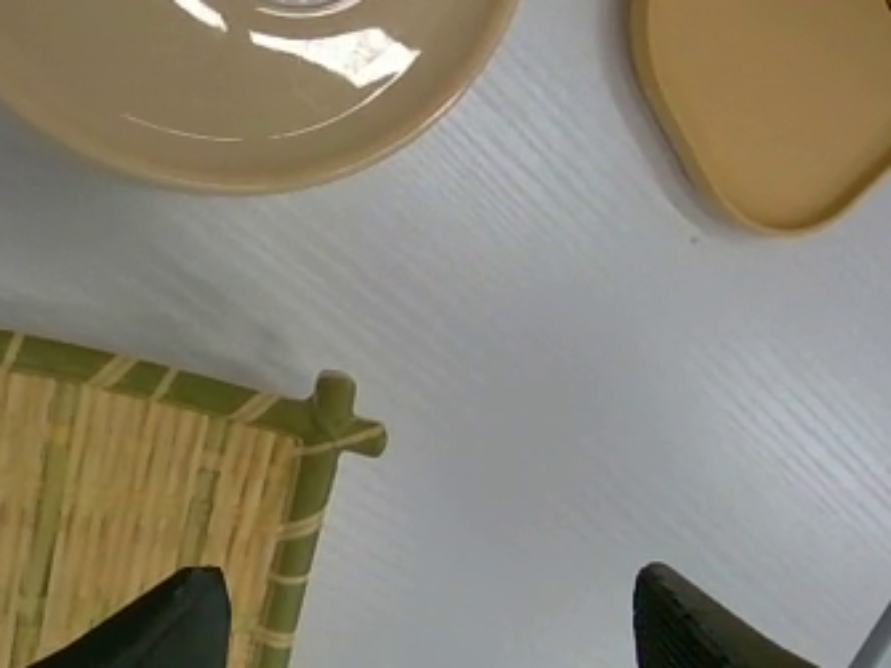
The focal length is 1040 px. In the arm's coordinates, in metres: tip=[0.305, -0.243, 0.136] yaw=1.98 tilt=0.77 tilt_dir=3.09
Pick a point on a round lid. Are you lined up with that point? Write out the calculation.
Round lid: at (222, 3)
Where the gripper would land if lowered vertically: (251, 462)
Gap right in the image ≈ -0.014 m
Gap up in the image ≈ 0.088 m
Image right, in the arm's axes = (cos(yaw), sin(yaw)) = (cos(1.98), sin(1.98)) = (-0.398, 0.917)
Image up, in the arm's axes = (-sin(yaw), cos(yaw)) = (-0.917, -0.398)
Move = gap right × image right + gap up × image up = -0.014 × (-0.398, 0.917) + 0.088 × (-0.917, -0.398) = (-0.075, -0.048) m
Target = tip + move = (0.305, -0.243) + (-0.075, -0.048) = (0.230, -0.291) m
Distance to move = √((-0.075)² + (-0.048)²) = 0.089 m
Lined up (within 0.02 m)? 0.089 ≥ 0.02, so no
